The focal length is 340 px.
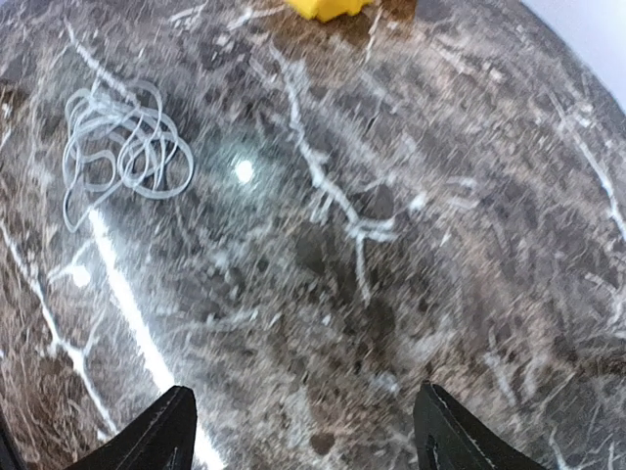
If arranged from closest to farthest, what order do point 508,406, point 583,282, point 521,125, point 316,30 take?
point 508,406
point 583,282
point 521,125
point 316,30

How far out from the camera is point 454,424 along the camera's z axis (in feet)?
0.222

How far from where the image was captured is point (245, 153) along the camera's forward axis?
23.2cm

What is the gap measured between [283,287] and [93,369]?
14.9 cm

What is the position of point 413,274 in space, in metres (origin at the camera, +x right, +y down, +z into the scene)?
(0.070, 0.025, 0.207)

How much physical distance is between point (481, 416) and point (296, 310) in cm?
14.5

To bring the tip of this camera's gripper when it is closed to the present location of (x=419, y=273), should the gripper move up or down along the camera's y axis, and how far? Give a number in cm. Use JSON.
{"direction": "up", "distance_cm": 2.8}

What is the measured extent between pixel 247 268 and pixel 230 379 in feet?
0.232

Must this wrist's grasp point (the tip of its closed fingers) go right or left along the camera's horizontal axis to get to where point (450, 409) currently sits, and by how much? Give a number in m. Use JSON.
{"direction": "right", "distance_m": 0.038}

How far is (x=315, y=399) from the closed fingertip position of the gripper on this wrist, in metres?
0.105

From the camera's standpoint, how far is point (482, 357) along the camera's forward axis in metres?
0.190

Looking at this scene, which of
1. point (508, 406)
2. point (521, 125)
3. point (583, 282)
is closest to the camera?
point (508, 406)

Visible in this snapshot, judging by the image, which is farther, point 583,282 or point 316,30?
point 316,30

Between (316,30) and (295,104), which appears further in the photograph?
(316,30)

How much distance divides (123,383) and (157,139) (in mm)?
181

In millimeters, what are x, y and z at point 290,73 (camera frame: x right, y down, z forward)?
(-10, -131, 251)

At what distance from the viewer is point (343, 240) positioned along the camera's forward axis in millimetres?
213

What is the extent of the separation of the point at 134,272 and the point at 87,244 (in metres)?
0.050

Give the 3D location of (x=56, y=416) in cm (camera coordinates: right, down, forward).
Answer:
(-18.6, 13.6, 17.9)

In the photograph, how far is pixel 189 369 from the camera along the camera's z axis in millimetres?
192

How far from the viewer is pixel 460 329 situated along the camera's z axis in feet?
0.644

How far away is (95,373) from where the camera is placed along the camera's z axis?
190 mm

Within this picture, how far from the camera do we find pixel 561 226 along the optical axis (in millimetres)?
213

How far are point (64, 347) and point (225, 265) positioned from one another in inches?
5.59

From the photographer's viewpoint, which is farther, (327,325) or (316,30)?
(316,30)

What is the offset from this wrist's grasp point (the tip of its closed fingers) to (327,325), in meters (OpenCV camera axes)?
(0.014, 0.003, 0.106)

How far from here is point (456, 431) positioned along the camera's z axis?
66mm
